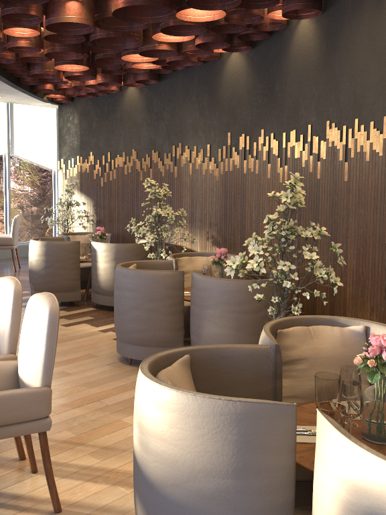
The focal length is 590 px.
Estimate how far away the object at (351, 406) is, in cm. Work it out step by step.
Endpoints: (352, 379), (350, 433)
Actual size ~ 20.1 cm
Apparent size = sqrt((352 - 350)**2 + (433 - 379)**2) = 54 px
Depth = focal length * actual size / apparent size = 590 * 20.1 / 54 = 219.6 cm
